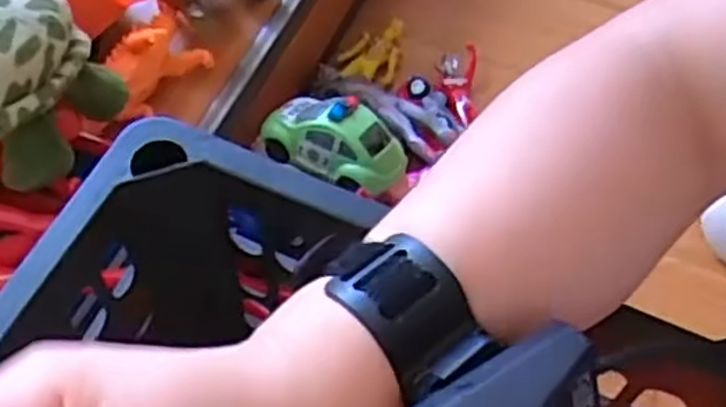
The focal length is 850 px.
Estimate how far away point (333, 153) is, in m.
0.580
